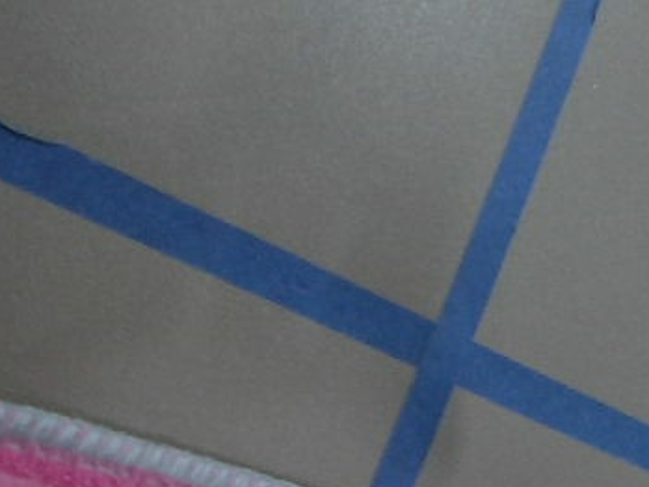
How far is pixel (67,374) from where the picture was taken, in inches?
6.0 inches.
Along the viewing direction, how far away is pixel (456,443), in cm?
18.6 centimetres.
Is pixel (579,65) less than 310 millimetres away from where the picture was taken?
Yes.
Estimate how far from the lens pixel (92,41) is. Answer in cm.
15.0 centimetres.
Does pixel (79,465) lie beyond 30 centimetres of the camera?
No.
